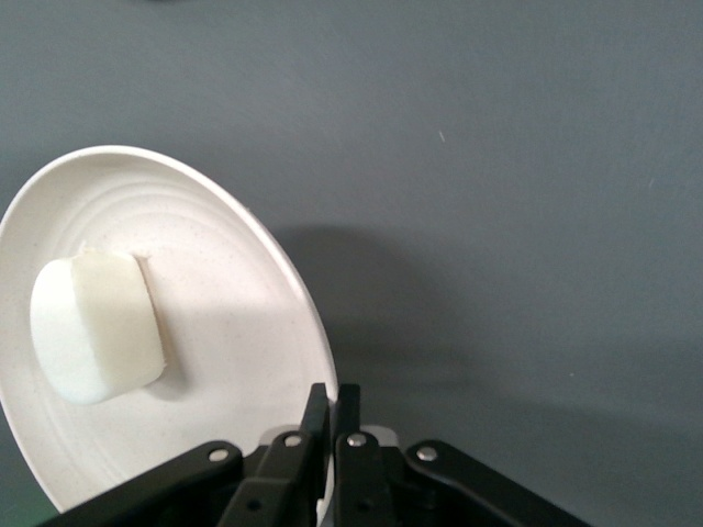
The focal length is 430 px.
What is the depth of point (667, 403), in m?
0.221
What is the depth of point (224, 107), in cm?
26.7
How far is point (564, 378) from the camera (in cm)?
23.3
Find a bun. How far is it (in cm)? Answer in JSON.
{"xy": [95, 326], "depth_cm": 16.6}
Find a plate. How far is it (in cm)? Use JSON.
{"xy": [243, 318], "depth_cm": 18.5}
